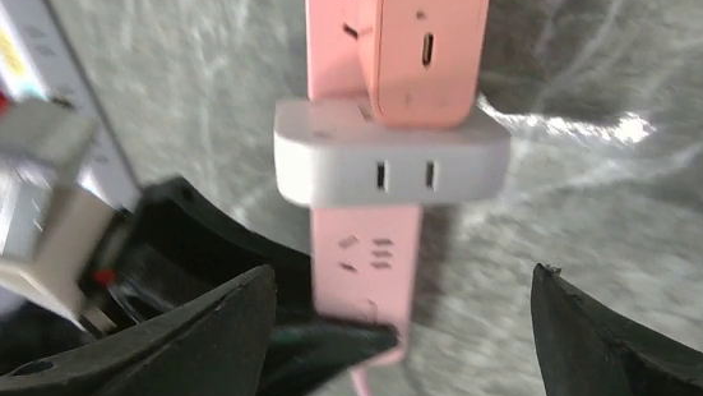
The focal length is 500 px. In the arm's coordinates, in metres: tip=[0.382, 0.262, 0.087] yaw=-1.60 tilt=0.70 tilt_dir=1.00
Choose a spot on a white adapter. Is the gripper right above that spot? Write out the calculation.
White adapter: pixel (338, 160)
Where the gripper would land: (510, 187)
Error right in the picture ≈ -0.009 m
Error up in the picture ≈ 0.040 m
Picture right, in the arm's axes = (cos(yaw), sin(yaw)) = (cos(-1.60), sin(-1.60)) = (-0.029, -1.000)
Picture up, in the arm's axes = (-sin(yaw), cos(yaw)) = (1.000, -0.029)
Move = error right × picture right + error up × picture up = -0.009 × (-0.029, -1.000) + 0.040 × (1.000, -0.029) = (0.040, 0.008) m
Goal = tip + move = (0.382, 0.262) + (0.040, 0.008) = (0.422, 0.270) m
Length of the move = √(0.040² + 0.008²) = 0.041 m
Lined up (within 0.02 m)? 0.041 ≥ 0.02, so no
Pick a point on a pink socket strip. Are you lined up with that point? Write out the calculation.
Pink socket strip: pixel (364, 247)
Where the gripper would land: (510, 187)
Error right in the picture ≈ -0.046 m
Error up in the picture ≈ -0.026 m
Picture right, in the arm's axes = (cos(yaw), sin(yaw)) = (cos(-1.60), sin(-1.60)) = (-0.029, -1.000)
Picture up, in the arm's axes = (-sin(yaw), cos(yaw)) = (1.000, -0.029)
Move = error right × picture right + error up × picture up = -0.046 × (-0.029, -1.000) + (-0.026) × (1.000, -0.029) = (-0.025, 0.047) m
Goal = tip + move = (0.382, 0.262) + (-0.025, 0.047) = (0.357, 0.309) m
Length of the move = √((-0.025)² + 0.047²) = 0.053 m
Lined up (within 0.02 m)? 0.053 ≥ 0.02, so no
